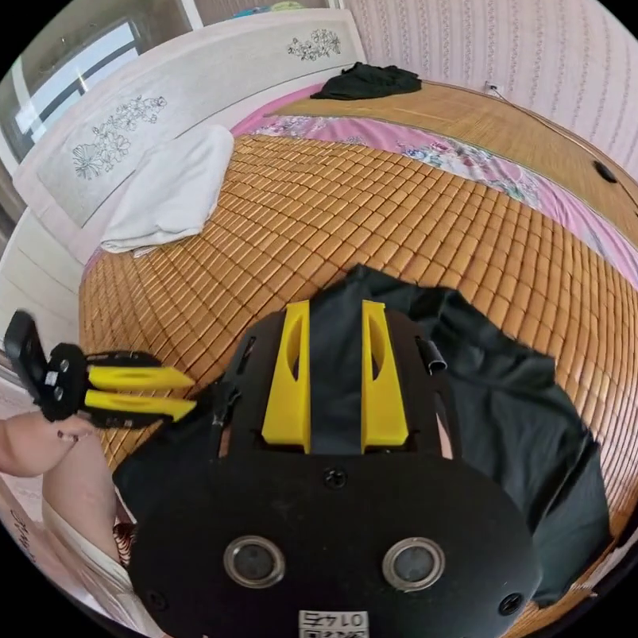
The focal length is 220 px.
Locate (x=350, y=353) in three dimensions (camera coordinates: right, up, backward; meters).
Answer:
(0.032, -0.035, -0.222)

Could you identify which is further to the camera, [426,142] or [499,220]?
[426,142]

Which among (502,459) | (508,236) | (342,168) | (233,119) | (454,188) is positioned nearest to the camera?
(502,459)

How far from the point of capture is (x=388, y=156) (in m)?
0.37

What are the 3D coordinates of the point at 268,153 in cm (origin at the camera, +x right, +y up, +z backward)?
(-14.0, 43.1, -48.1)

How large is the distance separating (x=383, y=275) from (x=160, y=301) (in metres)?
0.36

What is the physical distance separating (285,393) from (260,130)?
2.921 ft

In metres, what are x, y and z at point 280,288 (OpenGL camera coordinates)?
(-0.051, 0.040, -0.286)

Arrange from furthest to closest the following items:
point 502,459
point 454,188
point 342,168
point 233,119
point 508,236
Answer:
point 233,119 > point 342,168 > point 454,188 > point 508,236 > point 502,459

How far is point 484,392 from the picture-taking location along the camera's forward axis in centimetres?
18.0

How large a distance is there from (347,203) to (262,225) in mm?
145

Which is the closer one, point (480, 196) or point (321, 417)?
point (321, 417)

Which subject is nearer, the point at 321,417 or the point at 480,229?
the point at 321,417

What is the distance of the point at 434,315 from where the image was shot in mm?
214

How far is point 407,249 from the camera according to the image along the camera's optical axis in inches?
10.57

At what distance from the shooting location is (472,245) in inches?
9.80

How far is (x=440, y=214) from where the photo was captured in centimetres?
28.2

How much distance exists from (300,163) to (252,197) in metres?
0.14

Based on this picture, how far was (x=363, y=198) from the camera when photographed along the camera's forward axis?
0.33m

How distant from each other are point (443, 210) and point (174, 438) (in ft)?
1.60

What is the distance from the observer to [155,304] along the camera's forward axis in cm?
33.0

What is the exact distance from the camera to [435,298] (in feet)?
0.72

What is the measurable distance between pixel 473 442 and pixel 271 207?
44.0 cm
